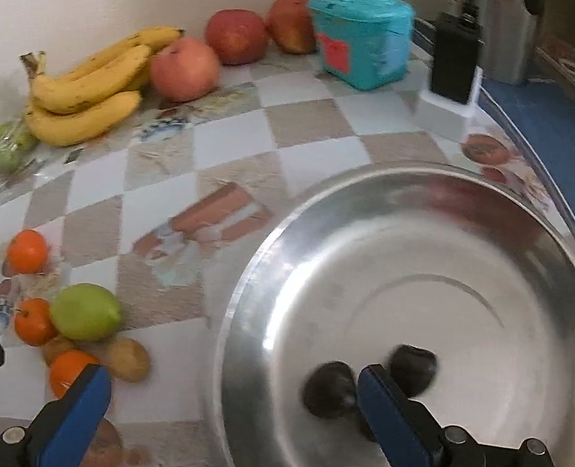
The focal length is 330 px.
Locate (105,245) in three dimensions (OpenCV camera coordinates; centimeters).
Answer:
(-14.2, 0.7, 22.7)

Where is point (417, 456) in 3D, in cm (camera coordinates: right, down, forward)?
(3.7, 5.5, 6.6)

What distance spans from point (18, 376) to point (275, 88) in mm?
352

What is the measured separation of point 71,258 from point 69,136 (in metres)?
0.169

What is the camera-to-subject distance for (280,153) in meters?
0.252

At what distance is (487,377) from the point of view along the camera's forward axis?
0.149m

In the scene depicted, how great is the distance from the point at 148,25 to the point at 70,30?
0.113 m

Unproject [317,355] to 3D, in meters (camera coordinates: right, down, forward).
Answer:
(0.018, 0.066, 0.168)

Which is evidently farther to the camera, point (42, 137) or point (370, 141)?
point (42, 137)

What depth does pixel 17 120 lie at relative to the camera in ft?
0.960

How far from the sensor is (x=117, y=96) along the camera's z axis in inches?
11.76

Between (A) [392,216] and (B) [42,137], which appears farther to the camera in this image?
(B) [42,137]

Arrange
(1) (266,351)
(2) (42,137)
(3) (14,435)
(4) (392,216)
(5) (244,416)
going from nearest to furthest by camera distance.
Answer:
(3) (14,435), (5) (244,416), (1) (266,351), (4) (392,216), (2) (42,137)

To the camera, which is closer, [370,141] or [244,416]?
[244,416]

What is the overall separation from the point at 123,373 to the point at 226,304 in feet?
0.248

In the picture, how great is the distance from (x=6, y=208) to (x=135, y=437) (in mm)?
320

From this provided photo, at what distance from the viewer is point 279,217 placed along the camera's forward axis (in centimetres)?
18.0

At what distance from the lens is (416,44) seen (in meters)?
0.350

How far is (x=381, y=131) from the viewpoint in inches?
10.15

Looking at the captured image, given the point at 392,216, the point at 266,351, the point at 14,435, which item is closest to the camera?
the point at 14,435

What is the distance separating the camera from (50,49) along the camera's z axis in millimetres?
320

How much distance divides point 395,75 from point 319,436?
318mm

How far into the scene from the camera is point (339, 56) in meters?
0.278
